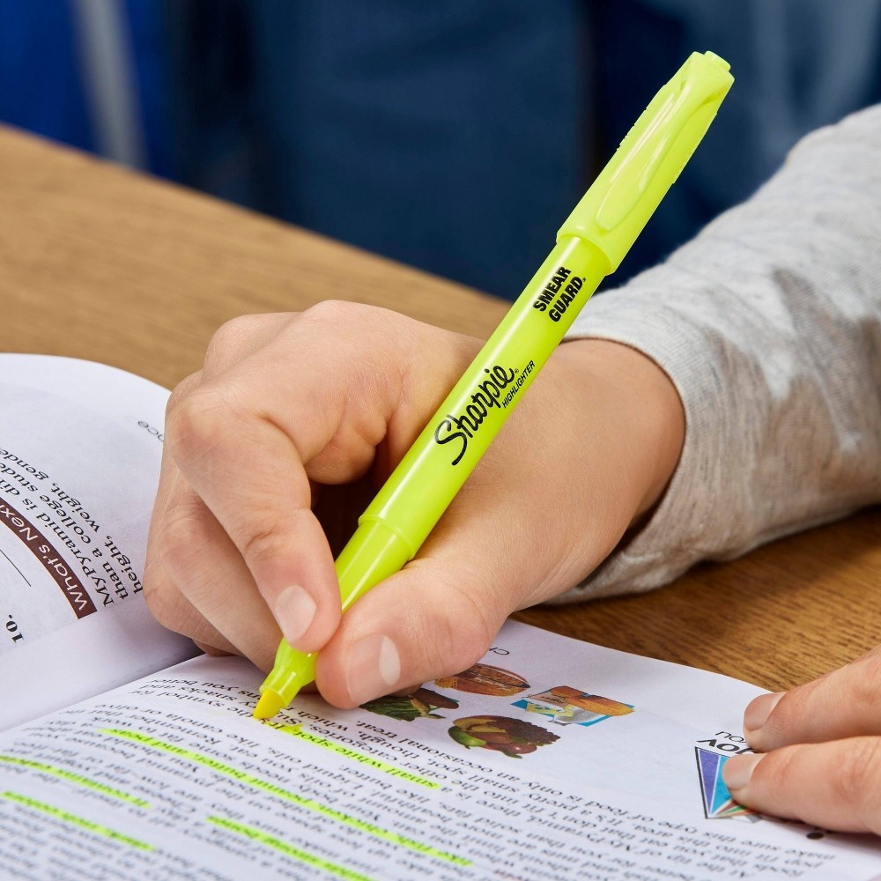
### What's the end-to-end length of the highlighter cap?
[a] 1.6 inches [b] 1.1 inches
[a]

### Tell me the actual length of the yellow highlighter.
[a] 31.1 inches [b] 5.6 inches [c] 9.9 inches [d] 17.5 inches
[b]

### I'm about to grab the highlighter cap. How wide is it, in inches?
0.5 inches.

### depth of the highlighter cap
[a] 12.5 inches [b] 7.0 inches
[a]

